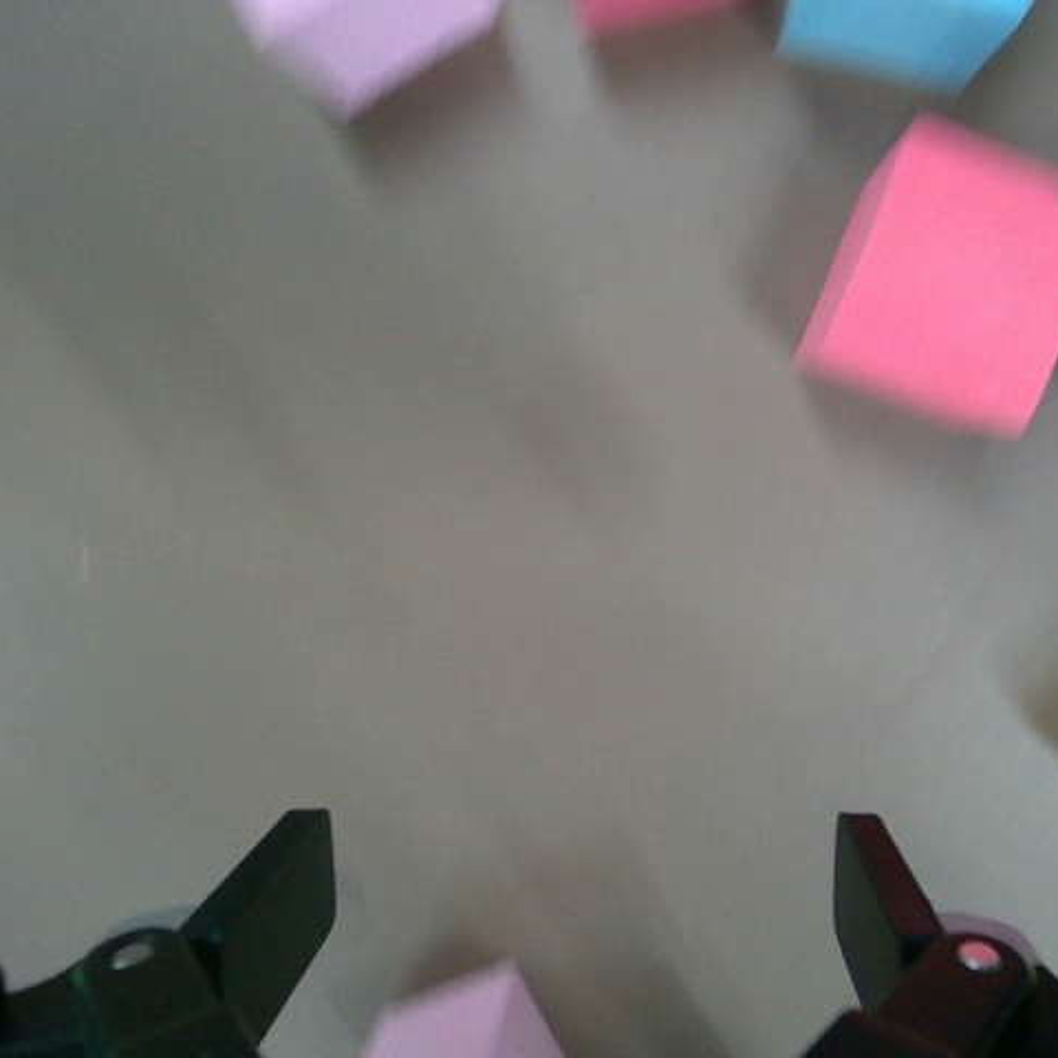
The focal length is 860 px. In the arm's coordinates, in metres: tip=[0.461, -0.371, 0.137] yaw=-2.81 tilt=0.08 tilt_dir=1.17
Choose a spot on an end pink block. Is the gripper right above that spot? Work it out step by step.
End pink block: at (481, 1015)
Spot straight below the gripper: (630, 651)
Gap right in the picture ≈ -0.056 m
Gap up in the picture ≈ -0.134 m
Picture right, in the arm's axes = (cos(yaw), sin(yaw)) = (cos(-2.81), sin(-2.81)) = (-0.946, -0.326)
Picture up, in the arm's axes = (-sin(yaw), cos(yaw)) = (0.326, -0.946)
Move = gap right × picture right + gap up × picture up = -0.056 × (-0.946, -0.326) + (-0.134) × (0.326, -0.946) = (0.009, 0.145) m
New position = tip + move = (0.461, -0.371) + (0.009, 0.145) = (0.470, -0.226) m
Distance to move = √(0.009² + 0.145²) = 0.145 m
Lined up (within 0.02 m)? 0.145 ≥ 0.02, so no
